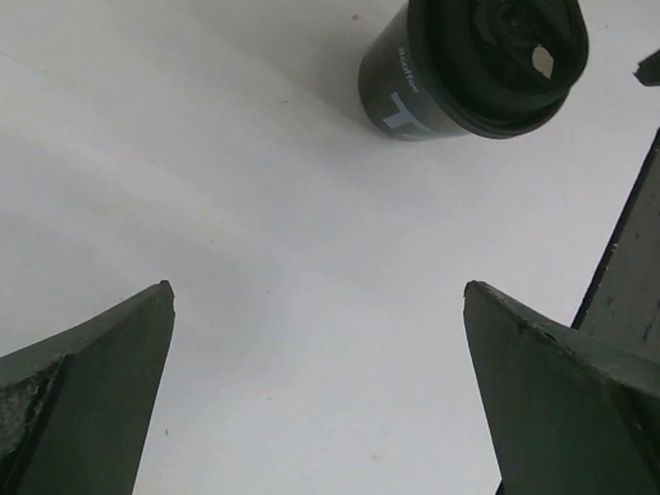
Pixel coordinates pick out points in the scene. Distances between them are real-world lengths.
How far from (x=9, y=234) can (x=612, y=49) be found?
415mm

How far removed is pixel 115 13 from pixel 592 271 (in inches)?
13.81

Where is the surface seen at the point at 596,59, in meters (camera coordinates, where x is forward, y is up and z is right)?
(0.367, 0.139, 0.197)

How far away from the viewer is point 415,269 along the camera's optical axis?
31.2 cm

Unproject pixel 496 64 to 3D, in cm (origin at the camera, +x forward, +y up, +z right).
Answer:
(20.4, 7.5, 6.9)

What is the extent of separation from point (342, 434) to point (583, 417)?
22.9cm

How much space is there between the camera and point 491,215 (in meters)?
0.33

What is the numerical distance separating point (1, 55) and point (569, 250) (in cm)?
36.3

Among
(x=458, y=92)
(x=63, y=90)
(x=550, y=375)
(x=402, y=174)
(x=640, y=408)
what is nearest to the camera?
(x=640, y=408)

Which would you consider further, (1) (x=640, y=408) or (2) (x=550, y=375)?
(2) (x=550, y=375)

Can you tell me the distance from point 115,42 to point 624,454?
0.27 meters

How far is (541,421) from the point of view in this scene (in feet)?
0.33

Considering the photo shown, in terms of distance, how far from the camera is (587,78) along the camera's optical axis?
0.36 m

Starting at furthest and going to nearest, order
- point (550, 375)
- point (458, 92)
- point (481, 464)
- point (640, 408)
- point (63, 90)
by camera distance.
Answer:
point (481, 464)
point (63, 90)
point (458, 92)
point (550, 375)
point (640, 408)

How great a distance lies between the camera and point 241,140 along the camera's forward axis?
0.891ft

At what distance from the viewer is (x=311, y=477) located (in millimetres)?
288

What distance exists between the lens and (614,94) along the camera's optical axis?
37.3cm

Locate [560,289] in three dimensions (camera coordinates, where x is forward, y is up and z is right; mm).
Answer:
(355, -30, 163)

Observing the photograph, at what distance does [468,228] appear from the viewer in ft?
1.07

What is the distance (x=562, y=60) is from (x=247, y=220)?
17.1cm

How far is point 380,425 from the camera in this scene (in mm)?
304

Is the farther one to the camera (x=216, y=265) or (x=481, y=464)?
(x=481, y=464)

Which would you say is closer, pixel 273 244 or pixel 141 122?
pixel 141 122
